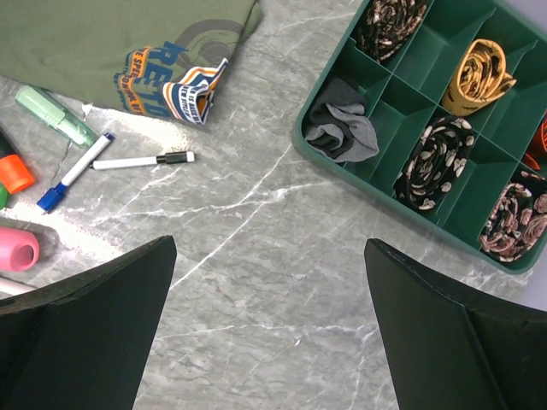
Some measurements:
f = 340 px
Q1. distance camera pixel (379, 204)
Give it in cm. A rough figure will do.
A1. Somewhere near 42 centimeters.

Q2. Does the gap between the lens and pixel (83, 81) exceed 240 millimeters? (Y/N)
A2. Y

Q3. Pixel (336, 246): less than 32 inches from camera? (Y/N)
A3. Y

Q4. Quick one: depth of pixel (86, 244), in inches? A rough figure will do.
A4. It's about 15 inches away.

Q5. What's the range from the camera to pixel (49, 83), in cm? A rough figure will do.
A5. About 34 centimeters.

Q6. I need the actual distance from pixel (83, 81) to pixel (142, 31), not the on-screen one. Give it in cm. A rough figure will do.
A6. I'd say 8 centimeters.

